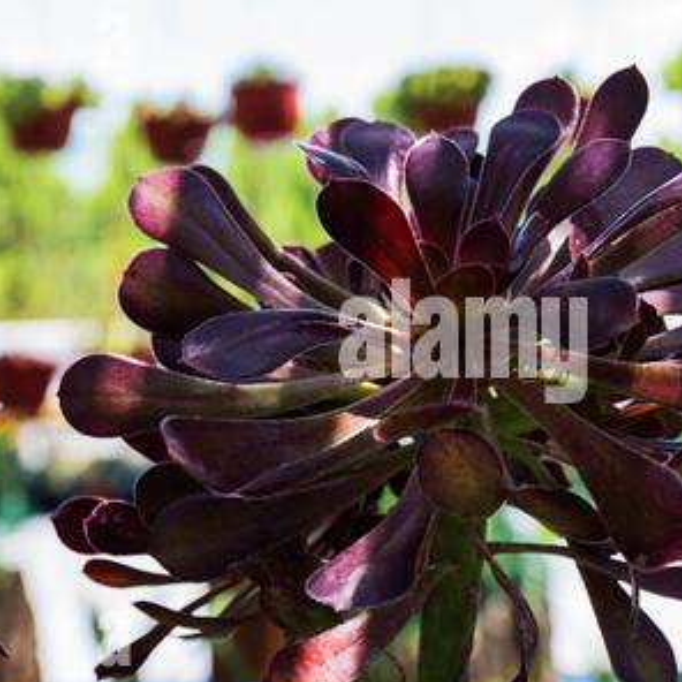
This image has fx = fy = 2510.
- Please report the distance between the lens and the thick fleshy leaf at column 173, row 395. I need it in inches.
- It's roughly 26.8 in from the lens.
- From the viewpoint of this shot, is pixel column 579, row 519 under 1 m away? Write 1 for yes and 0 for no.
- 1
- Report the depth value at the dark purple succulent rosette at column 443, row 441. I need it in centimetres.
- 65.1 cm, roughly.
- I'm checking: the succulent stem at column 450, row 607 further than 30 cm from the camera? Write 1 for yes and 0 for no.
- 1
